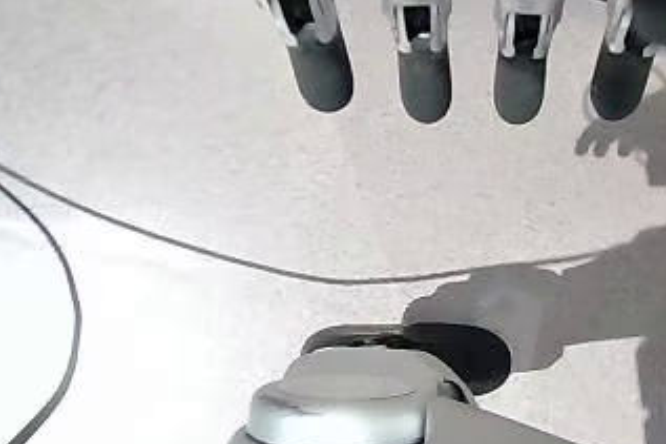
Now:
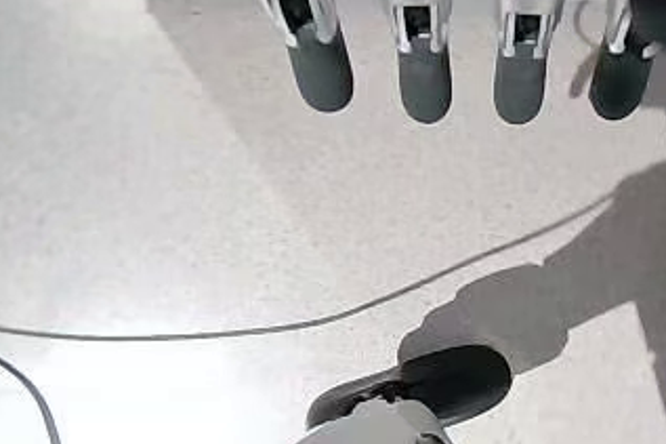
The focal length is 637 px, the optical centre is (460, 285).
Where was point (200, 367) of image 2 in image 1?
[214, 272]
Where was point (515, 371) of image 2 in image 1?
[514, 366]
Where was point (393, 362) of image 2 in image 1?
[399, 321]
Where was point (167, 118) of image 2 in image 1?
[249, 25]
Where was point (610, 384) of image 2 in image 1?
[602, 404]
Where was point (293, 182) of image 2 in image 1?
[352, 121]
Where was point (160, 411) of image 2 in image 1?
[163, 303]
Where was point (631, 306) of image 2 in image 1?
[635, 339]
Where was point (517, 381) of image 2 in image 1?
[513, 378]
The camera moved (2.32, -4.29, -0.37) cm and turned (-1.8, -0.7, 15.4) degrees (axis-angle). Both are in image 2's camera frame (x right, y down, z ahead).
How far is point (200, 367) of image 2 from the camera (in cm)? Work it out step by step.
Match in image 1: (214, 272)
Lens distortion: small
Without the rotation = (214, 272) rotated by (1.8, 0.7, -15.4) degrees = (226, 317)
Disparity in y = 317 - 367 = -50 px
Pixels from centre = 317 - 285 = 32 px
Depth = (focal length · move down - pixels from centre · move ahead) / disparity = (637 · (-4.29) - 32 · (-0.37)) / (-50) = (-2732.73 - (-11.84)) / (-50) = -2720.89 / (-50) = 54.4 cm
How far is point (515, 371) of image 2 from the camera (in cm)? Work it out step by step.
Match in image 1: (514, 366)
Lens distortion: small
Without the rotation = (514, 366) rotated by (1.8, 0.7, -15.4) degrees = (538, 328)
Disparity in y = 328 - 371 = -43 px
Pixels from centre = 328 - 285 = 43 px
Depth = (focal length · move down - pixels from centre · move ahead) / disparity = (637 · (-4.29) - 43 · (-0.37)) / (-43) = (-2732.73 - (-15.91)) / (-43) = -2716.82 / (-43) = 63.2 cm
